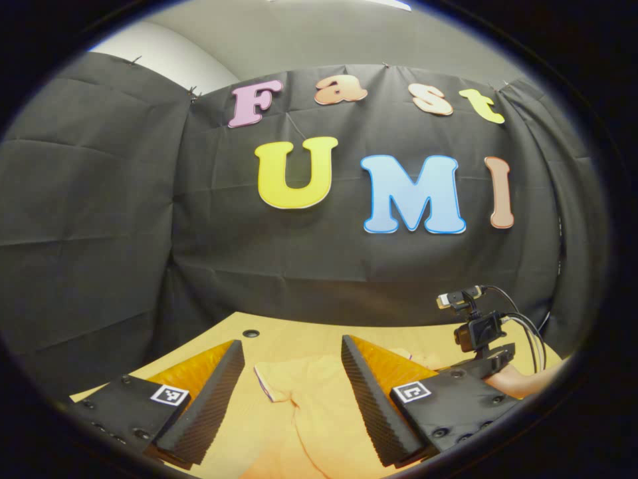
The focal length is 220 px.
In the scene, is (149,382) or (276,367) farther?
(276,367)

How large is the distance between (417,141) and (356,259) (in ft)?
1.96

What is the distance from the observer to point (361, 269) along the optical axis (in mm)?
750

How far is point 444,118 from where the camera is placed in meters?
0.68

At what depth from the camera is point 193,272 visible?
0.89 m

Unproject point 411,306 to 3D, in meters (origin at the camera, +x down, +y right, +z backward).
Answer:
(0.275, 0.353, -0.706)

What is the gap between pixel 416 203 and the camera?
2.319ft

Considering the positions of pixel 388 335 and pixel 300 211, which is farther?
pixel 300 211

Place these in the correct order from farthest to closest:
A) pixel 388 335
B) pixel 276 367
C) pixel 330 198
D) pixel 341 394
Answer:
pixel 330 198 → pixel 388 335 → pixel 276 367 → pixel 341 394

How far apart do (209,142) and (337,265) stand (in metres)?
0.95

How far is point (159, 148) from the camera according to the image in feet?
2.71

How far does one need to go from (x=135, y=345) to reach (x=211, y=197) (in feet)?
3.00

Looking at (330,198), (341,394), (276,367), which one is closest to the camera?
(341,394)

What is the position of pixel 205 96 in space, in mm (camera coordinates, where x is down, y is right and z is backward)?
(-1088, -696, -946)

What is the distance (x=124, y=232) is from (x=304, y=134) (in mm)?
946

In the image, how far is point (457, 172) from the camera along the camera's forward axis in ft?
2.20

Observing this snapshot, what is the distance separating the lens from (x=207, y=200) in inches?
34.80

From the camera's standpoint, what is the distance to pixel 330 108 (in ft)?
2.61

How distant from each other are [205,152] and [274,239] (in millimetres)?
665

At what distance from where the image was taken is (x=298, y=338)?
0.64 meters

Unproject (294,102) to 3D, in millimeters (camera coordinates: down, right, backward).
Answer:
(-758, -93, -828)

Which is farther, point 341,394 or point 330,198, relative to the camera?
point 330,198

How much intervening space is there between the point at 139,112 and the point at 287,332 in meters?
1.42
